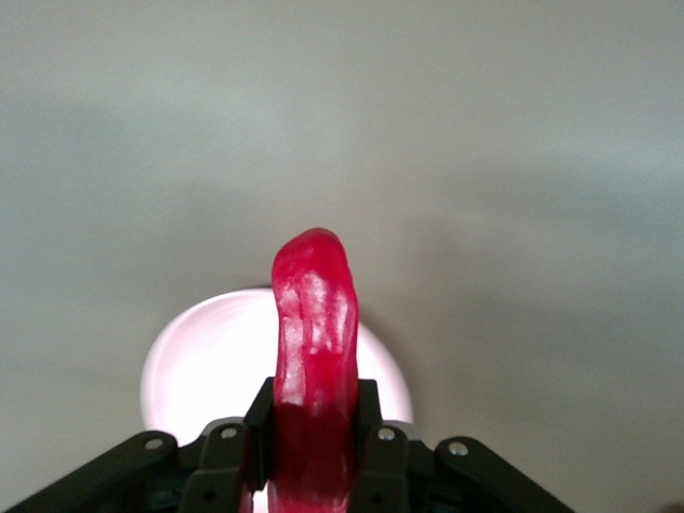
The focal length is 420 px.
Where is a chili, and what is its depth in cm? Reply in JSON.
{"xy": [312, 353], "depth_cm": 12.6}
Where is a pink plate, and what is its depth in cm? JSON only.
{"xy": [203, 358], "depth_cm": 31.7}
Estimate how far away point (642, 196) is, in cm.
26.2
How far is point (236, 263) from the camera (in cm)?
30.8
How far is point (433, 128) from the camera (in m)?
0.269
